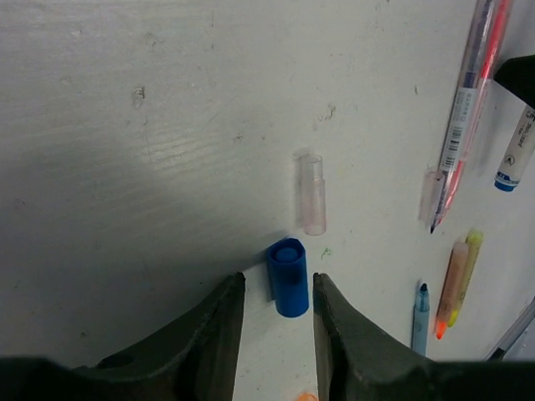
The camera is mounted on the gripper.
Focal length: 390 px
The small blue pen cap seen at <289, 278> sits 0.6 cm from the gripper's fingertips.
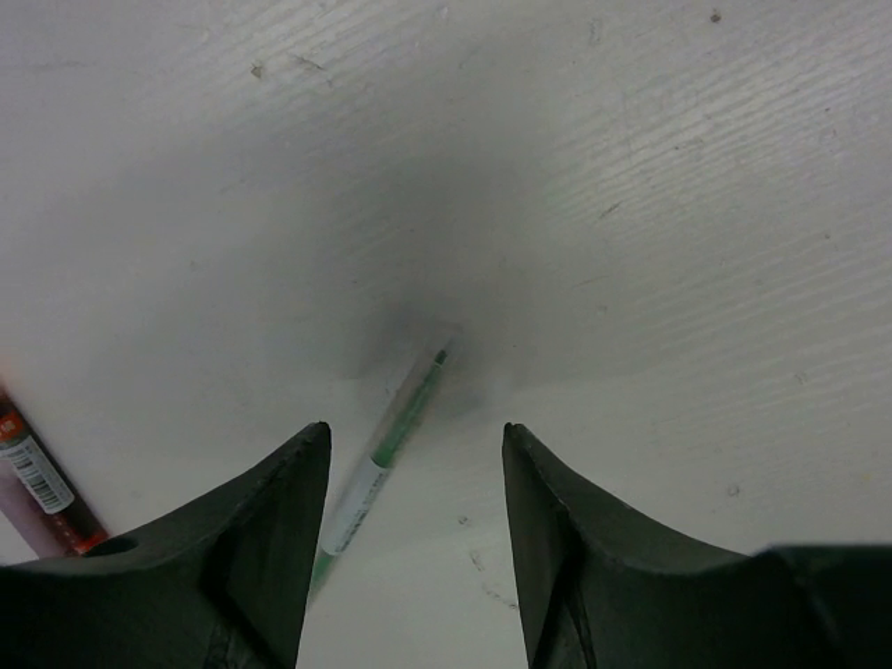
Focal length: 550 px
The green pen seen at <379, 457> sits 4.0 cm from the gripper's fingertips.
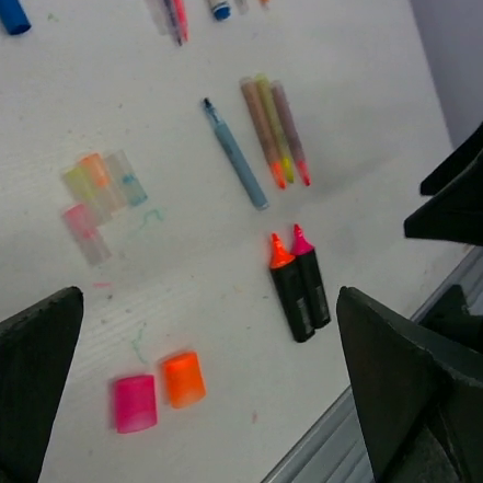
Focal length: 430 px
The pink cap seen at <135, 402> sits 15.8 cm from the gripper's fingertips.
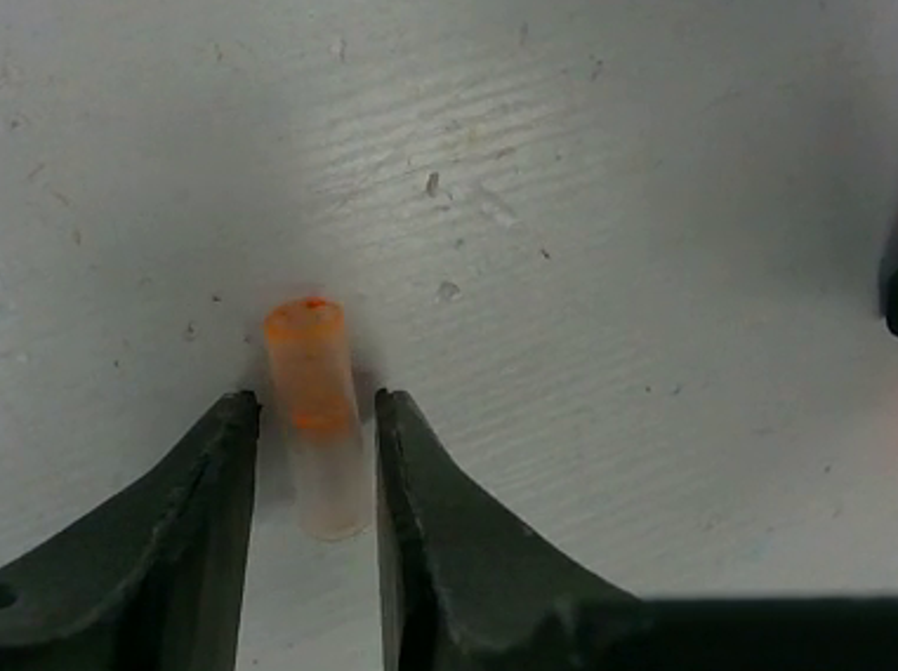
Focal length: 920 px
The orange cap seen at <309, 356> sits 0.9 cm from the gripper's fingertips.
